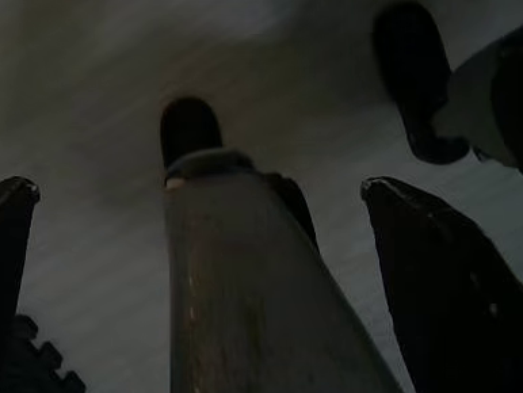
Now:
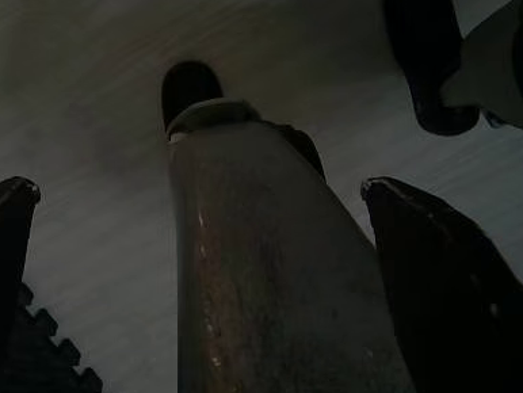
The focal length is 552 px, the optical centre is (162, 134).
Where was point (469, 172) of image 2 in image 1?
[465, 199]
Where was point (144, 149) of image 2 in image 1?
[144, 183]
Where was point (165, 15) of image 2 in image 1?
[163, 53]
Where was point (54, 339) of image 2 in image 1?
[59, 372]
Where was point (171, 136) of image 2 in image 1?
[167, 181]
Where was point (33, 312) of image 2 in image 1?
[37, 345]
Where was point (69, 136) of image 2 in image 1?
[71, 171]
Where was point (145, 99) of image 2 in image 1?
[145, 134]
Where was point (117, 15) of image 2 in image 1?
[115, 53]
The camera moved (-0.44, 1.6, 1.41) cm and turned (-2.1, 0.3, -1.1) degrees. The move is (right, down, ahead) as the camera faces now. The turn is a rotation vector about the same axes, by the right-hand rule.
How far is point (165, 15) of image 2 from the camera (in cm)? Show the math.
In image 1: (163, 53)
Lens distortion: small
Without the rotation = (163, 53) rotated by (2.1, -0.3, 1.1) degrees = (162, 32)
Parallax in y = 32 - 15 = 17 px
Pixels from centre = 32 - 134 = -102 px
Depth = (focal length × move down - pixels from centre × move ahead) / parallax = (552 × 1.6 - (-102) × 1.41) / 17 = (883.2 - (-143.82)) / 17 = 1027.02 / 17 = 60.4 cm
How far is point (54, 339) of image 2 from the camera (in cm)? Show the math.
In image 1: (59, 372)
Lens distortion: small
Without the rotation = (59, 372) rotated by (2.1, -0.3, 1.1) degrees = (53, 347)
Parallax in y = 347 - 339 = 8 px, too small to triangulate
Depth by eye ≈ 72.0 cm
